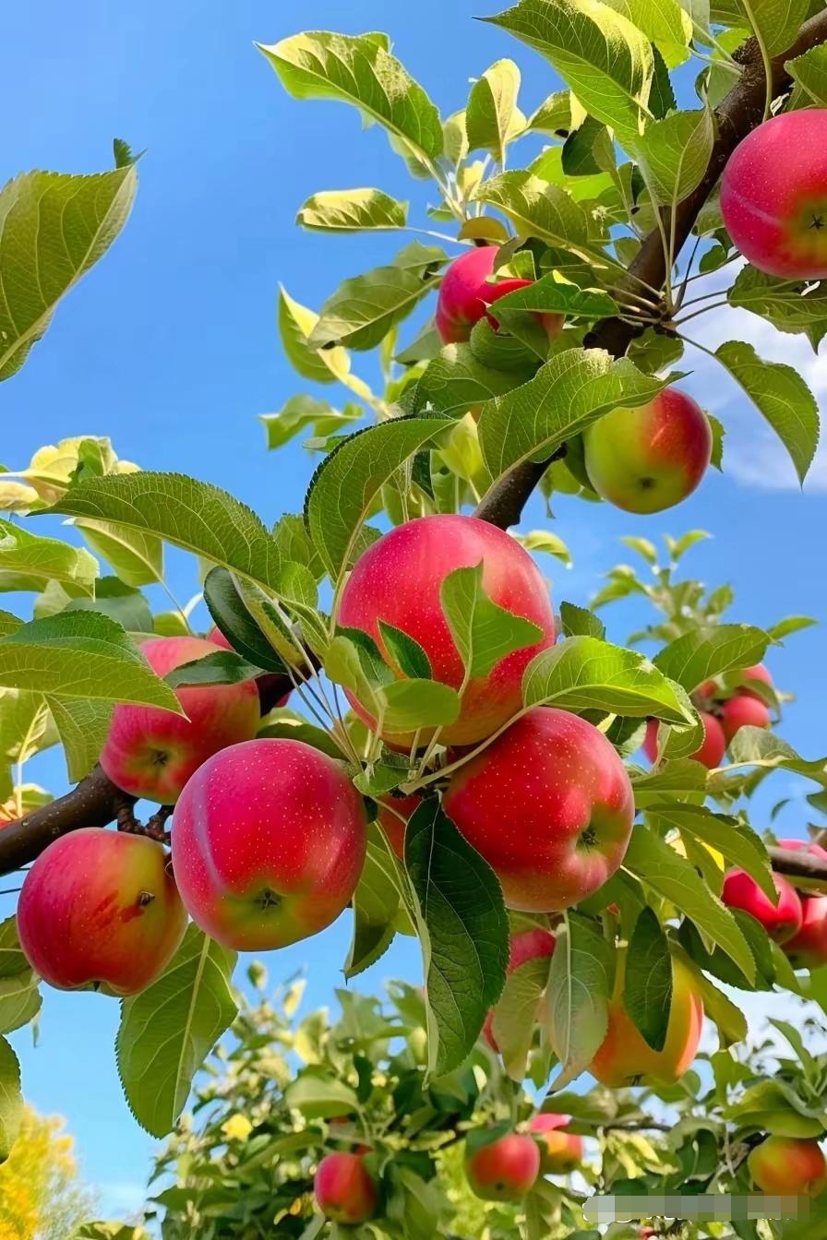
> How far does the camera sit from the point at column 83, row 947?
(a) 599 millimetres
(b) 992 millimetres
(a) 599 millimetres
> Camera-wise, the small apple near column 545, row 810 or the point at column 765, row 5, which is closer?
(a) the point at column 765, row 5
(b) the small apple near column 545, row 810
(b) the small apple near column 545, row 810
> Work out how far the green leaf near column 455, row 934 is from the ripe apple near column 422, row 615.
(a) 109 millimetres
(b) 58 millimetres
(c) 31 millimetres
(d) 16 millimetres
(a) 109 millimetres
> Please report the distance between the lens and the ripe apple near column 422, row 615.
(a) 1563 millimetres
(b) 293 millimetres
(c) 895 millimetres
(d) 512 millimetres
(d) 512 millimetres
